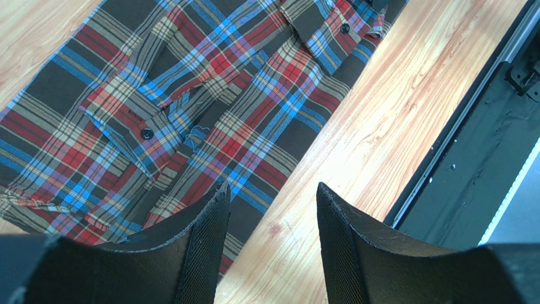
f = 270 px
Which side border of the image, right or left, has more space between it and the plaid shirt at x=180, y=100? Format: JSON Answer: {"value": "right"}
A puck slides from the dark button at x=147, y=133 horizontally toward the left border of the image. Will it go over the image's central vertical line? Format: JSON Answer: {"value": "no"}
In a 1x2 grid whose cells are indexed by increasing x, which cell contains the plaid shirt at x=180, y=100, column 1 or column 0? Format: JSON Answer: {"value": "column 0"}
